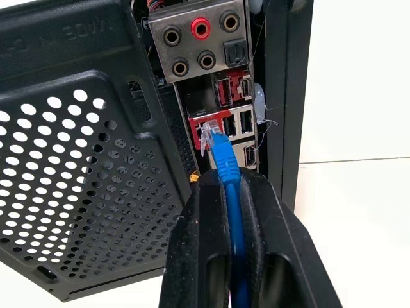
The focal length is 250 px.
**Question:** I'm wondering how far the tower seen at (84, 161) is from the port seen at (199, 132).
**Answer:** 2.3 inches

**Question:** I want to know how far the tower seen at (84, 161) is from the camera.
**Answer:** 4.8 inches

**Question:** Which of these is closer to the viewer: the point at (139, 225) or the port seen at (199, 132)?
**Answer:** the port seen at (199, 132)

